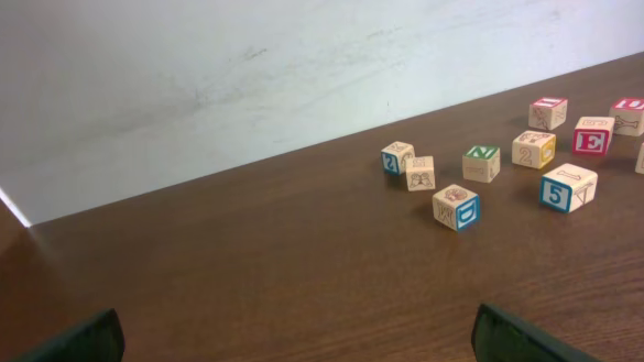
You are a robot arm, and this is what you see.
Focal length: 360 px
**Question:** Is a left pan the correct fix for the butterfly block @ (455, 201) being off-centre?
Options: no | yes
**Answer:** no

**Question:** To approach the pale-lettered block @ (535, 143) from its side facing away from the gripper, should you come in from the right or left, in the camera's view?
Options: right | left
**Answer:** right

